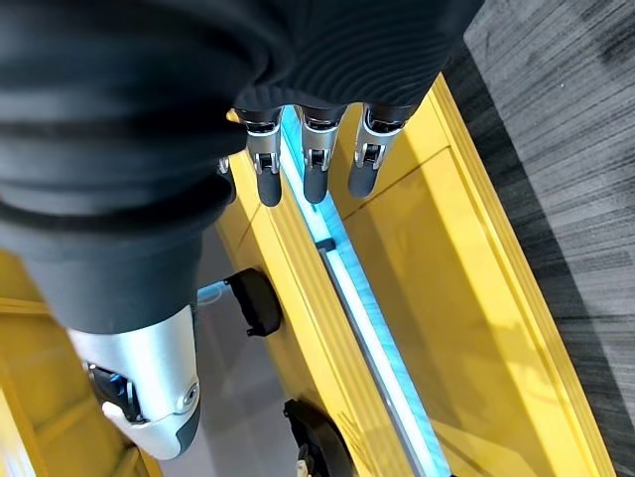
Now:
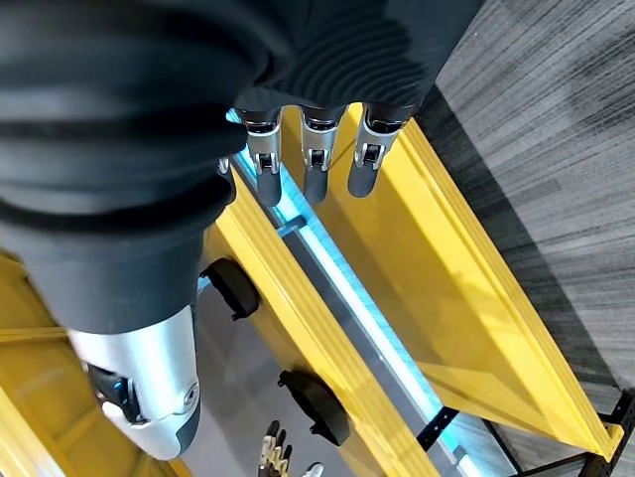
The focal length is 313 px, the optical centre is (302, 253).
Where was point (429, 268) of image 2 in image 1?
[466, 321]
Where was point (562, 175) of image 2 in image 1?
[633, 249]
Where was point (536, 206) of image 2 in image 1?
[598, 277]
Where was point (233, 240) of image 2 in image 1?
[267, 251]
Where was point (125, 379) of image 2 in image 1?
on the gripper
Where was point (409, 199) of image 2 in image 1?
[459, 243]
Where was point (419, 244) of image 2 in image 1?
[460, 293]
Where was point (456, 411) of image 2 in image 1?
out of view
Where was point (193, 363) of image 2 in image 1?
on the gripper
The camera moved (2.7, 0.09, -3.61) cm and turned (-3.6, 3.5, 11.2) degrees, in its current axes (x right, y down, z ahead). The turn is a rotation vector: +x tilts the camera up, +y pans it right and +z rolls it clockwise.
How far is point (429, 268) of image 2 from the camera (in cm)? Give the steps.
Same point in image 1: (466, 321)
Lens distortion: small
Without the rotation = (466, 321) rotated by (3.6, -3.5, -11.2) degrees = (449, 269)
Disparity in x = 449 - 429 = 20 px
Pixels from centre = 449 - 302 = 147 px
Depth = (focal length * move right - pixels from centre * move ahead) / disparity = (313 * 2.7 - 147 * (-3.61)) / 20 = (845.1 - (-530.67)) / 20 = 1375.77 / 20 = 68.8 cm
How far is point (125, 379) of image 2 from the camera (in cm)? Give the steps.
Same point in image 1: it moves with the camera, so can't triangulate
Depth by eye ≈ 7.4 cm
